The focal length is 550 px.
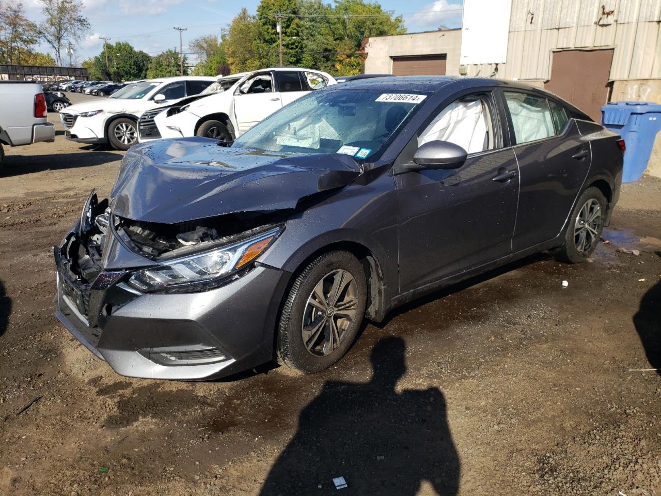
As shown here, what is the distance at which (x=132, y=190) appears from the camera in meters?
3.12

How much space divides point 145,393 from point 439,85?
109 inches

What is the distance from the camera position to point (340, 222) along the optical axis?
3.06 metres

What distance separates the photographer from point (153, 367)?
2.79m

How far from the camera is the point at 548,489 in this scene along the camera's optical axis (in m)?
2.38

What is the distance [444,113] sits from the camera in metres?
3.81

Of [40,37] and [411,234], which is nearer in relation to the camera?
[411,234]

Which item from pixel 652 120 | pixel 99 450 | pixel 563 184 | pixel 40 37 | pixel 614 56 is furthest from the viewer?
pixel 40 37

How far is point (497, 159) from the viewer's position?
13.1ft

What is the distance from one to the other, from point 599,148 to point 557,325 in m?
1.86

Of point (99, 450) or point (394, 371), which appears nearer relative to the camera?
point (99, 450)

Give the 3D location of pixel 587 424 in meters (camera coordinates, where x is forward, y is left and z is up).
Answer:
(2.83, -1.33, -0.91)

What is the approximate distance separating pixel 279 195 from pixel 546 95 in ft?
9.60

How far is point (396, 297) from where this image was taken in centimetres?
353

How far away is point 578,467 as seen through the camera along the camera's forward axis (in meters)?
2.50

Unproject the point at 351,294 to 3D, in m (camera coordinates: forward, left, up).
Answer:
(3.31, -0.13, -0.28)

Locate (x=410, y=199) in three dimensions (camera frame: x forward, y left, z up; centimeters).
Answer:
(343, -50, 31)

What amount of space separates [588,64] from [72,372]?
46.9 ft

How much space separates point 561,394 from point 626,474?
66 centimetres

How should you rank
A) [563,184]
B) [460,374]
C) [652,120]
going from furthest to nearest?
[652,120]
[563,184]
[460,374]

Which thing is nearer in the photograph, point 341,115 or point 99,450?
point 99,450

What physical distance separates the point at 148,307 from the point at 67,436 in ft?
2.58

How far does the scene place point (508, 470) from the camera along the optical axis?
250 centimetres
